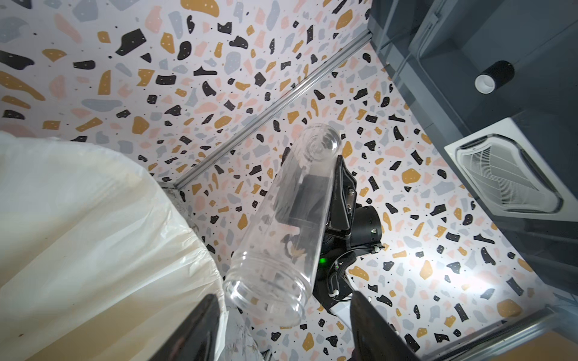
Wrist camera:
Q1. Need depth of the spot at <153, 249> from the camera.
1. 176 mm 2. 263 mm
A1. 2

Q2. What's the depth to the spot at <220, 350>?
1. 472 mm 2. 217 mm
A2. 2

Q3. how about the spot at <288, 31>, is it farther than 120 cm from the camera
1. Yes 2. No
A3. 2

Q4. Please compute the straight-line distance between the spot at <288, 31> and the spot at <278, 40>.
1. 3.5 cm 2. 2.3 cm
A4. 1

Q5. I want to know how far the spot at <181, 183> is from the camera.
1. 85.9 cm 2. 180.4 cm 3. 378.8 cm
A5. 1

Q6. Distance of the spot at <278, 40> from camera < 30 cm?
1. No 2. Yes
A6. 1

